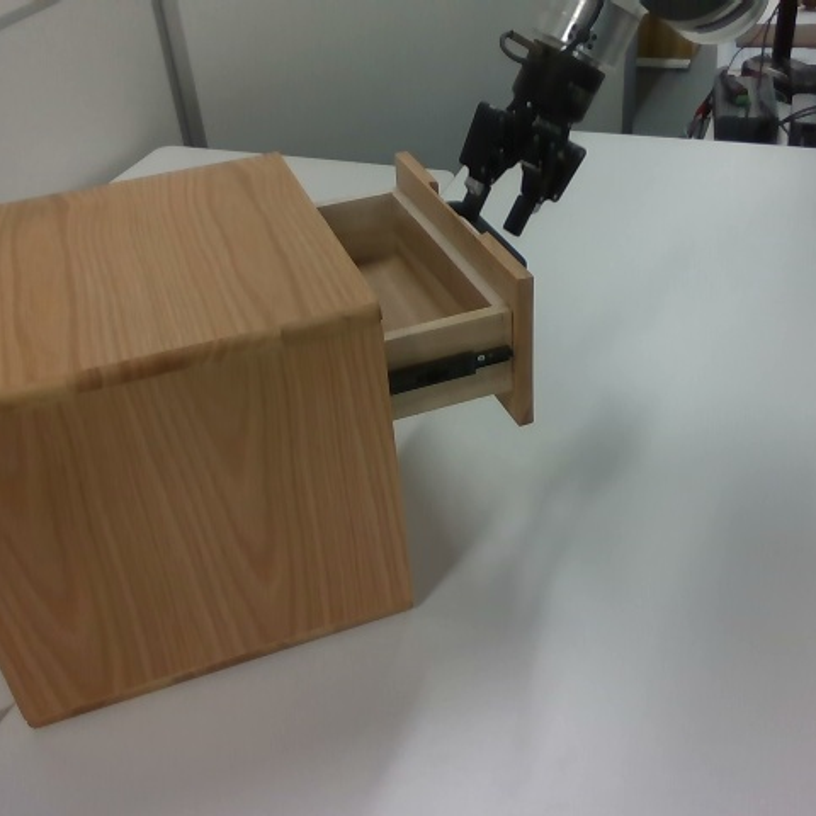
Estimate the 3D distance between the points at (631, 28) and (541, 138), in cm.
12.4
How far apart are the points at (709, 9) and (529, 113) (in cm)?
19.8
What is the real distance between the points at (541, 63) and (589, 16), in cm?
5.9
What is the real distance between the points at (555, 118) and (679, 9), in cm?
18.4
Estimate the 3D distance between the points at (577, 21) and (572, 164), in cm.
15.0
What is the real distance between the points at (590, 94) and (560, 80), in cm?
3.6
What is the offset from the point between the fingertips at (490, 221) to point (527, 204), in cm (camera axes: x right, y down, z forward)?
3.8, -1.9, 1.1
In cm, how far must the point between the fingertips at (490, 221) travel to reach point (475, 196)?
4.8
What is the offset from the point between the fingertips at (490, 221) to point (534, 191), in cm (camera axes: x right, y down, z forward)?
4.4, -3.2, 0.8
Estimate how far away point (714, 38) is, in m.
0.907
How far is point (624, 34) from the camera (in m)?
0.931
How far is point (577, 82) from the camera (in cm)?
94.1
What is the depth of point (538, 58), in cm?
94.8
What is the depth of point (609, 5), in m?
0.911
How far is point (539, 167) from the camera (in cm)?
102.2
